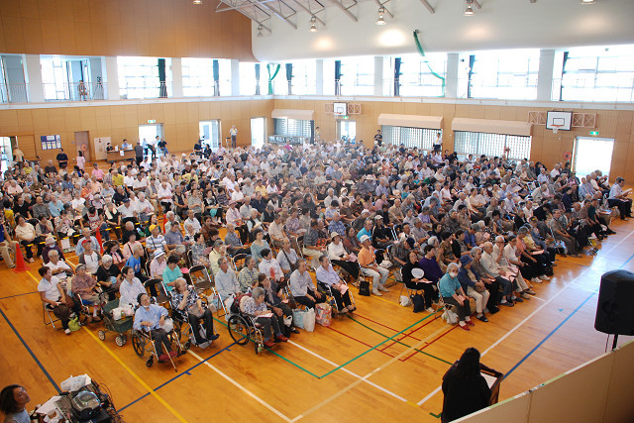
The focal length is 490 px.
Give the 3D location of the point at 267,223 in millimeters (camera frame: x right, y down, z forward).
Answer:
(-1345, 326, 13383)

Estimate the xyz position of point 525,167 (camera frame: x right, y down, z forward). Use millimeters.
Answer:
(8564, -1790, 20031)

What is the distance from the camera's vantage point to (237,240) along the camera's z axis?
11.6m

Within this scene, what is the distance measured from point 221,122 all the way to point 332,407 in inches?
1143

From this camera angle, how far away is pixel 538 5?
20.8 metres

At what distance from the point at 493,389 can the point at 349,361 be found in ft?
8.81

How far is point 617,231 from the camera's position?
15.3 meters

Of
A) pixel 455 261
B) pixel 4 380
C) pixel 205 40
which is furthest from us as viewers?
pixel 205 40

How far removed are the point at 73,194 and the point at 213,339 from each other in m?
9.82

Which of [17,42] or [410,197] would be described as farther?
[17,42]

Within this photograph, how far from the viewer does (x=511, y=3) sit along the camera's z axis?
70.4 feet

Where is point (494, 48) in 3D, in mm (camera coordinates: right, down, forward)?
(8242, -7576, 22609)

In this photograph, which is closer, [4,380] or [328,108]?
[4,380]

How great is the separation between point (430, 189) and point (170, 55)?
20.6 meters

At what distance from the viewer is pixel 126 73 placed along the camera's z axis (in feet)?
97.7

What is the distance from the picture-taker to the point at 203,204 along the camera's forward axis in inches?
598

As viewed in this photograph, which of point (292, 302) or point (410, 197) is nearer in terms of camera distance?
point (292, 302)

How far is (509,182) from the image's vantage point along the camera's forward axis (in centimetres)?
1747

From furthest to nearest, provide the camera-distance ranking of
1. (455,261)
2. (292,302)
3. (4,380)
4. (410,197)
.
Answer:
1. (410,197)
2. (455,261)
3. (292,302)
4. (4,380)

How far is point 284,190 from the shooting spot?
53.9 feet

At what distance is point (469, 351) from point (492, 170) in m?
15.0

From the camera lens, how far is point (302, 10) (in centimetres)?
3009

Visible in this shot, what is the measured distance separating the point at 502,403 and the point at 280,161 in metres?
18.1
